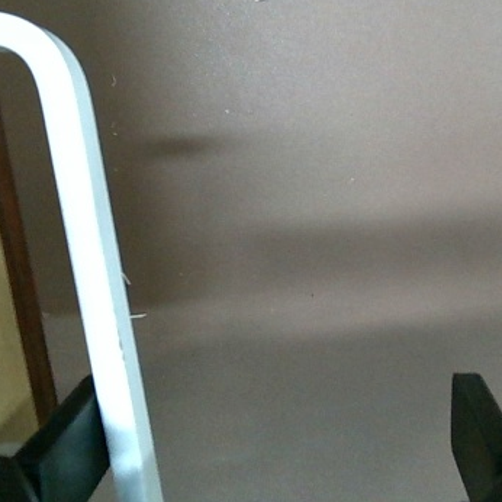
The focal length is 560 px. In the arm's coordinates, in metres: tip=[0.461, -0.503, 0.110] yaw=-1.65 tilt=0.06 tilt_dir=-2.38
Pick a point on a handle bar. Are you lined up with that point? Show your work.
Handle bar: at (84, 243)
Going straight down, the gripper lands at: (290, 270)
Offset right in the image: about -0.042 m
Offset up in the image: about 0.052 m
Image right, in the arm's axes = (cos(yaw), sin(yaw)) = (cos(-1.65), sin(-1.65)) = (-0.079, -0.997)
Image up, in the arm's axes = (-sin(yaw), cos(yaw)) = (0.997, -0.079)
Move = offset right * image right + offset up * image up = -0.042 * (-0.079, -0.997) + 0.052 * (0.997, -0.079) = (0.055, 0.038) m
Target = tip + move = (0.461, -0.503) + (0.055, 0.038) = (0.516, -0.465) m
Distance to move = sqrt(0.055^2 + 0.038^2) = 0.067 m
Lined up (within 0.02 m)? 0.067 >= 0.02, so no
